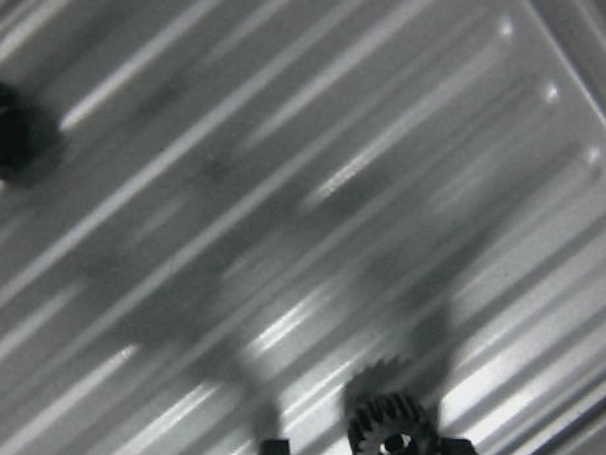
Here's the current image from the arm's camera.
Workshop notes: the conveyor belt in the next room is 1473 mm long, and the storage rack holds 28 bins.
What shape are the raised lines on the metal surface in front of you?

Long, straight parallel ridges

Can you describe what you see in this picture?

A ridged, shiny grey metal surface fills the view, with a small black gear at the bottom edge and a blurry dark object at the left edge.

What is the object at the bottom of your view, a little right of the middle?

A small black toothed gear

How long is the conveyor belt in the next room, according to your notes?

The conveyor belt in the next room is 1473 mm long.

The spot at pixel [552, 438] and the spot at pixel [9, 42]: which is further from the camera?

the spot at pixel [552, 438]

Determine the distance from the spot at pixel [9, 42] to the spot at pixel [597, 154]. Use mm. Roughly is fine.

143 mm

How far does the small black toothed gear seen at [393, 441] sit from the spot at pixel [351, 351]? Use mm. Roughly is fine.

26 mm

